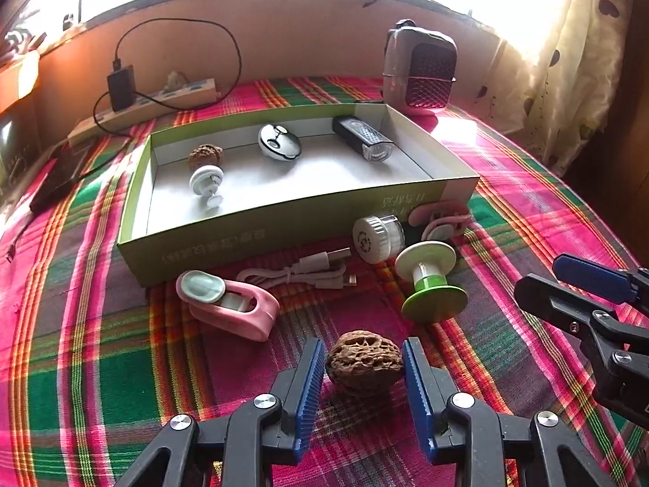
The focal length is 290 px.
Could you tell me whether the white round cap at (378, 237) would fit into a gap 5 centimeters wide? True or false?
true
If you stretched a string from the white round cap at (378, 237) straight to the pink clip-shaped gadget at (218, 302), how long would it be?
8.5 centimeters
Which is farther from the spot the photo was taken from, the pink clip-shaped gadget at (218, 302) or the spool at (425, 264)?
the spool
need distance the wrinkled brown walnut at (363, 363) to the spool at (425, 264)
6.4 centimeters
